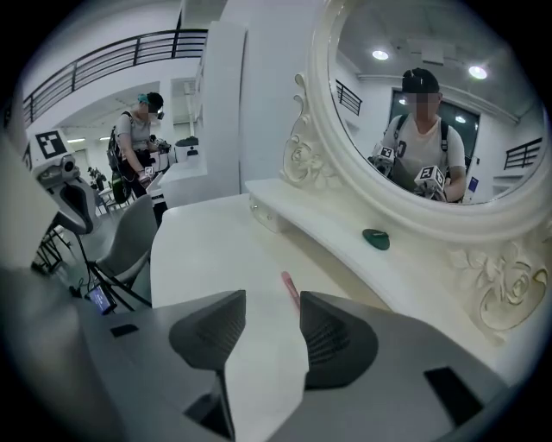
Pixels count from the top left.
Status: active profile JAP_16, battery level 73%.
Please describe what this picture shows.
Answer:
A gripper is positioned over a white dressing table with an ornate mirror, a slender pink item and a small dark green object, while a person wearing a backpack stands in the background and another person is reflected in the mirror.
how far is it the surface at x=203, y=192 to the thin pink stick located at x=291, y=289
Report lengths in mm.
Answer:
967 mm.
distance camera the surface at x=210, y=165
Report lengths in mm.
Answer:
826 mm.
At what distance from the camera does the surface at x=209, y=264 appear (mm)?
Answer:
248 mm.
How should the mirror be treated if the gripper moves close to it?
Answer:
Gently, avoiding any impact.
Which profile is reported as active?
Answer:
The active profile is JAP_16.
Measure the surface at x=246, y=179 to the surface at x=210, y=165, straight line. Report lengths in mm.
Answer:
277 mm.
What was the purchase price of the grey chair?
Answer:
Cannot be determined from the photo.
